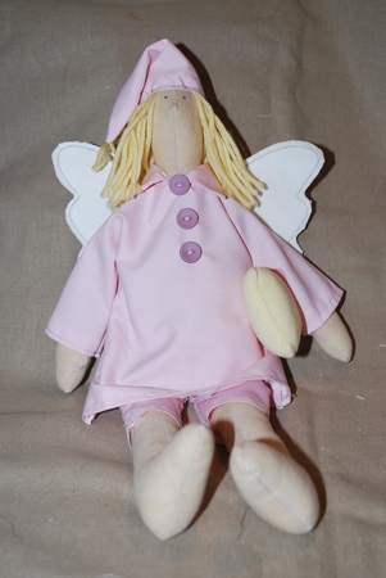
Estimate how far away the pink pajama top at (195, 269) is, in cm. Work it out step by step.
Edge pixels: (61, 294), (342, 294)
Actual size: about 22.0 cm
Size in pixels = 342 - 61 = 281 px
Focal length: about 820 px
Depth = focal length * actual size / size in pixels = 820 * 22.0 / 281 = 64.2 cm
